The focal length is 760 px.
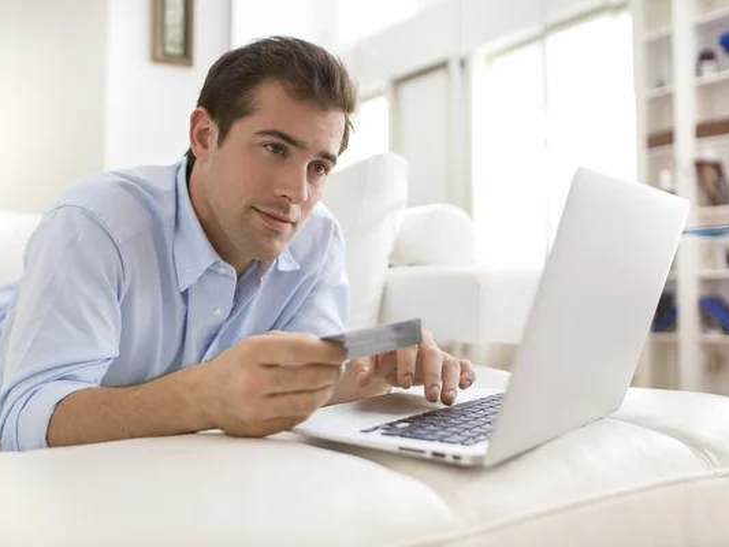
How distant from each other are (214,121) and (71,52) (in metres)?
2.69

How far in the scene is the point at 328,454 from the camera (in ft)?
2.27

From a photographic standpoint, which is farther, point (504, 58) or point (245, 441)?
point (504, 58)

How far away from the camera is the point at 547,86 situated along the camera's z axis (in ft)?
15.2

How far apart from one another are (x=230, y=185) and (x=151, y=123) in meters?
2.71

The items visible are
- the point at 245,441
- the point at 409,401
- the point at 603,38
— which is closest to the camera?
the point at 245,441

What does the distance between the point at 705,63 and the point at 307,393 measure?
14.0 feet

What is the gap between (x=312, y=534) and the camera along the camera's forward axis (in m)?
0.55

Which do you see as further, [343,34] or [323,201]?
[343,34]

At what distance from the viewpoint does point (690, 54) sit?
4374mm

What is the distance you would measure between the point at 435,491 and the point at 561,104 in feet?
14.1

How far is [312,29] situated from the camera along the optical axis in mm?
4696

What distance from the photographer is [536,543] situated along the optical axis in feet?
2.12

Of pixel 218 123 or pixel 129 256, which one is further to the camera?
pixel 218 123

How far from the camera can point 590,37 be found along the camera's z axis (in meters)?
4.59

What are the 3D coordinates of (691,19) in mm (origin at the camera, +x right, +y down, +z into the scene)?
(1854, -1439, 4323)

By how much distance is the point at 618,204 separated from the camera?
2.31 ft

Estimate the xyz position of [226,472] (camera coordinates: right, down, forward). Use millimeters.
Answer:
(-111, 160, 610)

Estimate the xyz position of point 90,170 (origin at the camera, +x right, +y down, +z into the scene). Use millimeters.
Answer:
(-1281, -484, 3536)

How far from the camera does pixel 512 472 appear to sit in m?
0.68

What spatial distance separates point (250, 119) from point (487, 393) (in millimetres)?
536

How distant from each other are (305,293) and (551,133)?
357cm

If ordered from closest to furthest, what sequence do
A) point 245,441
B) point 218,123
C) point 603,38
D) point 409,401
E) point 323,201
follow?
point 245,441 → point 409,401 → point 218,123 → point 323,201 → point 603,38
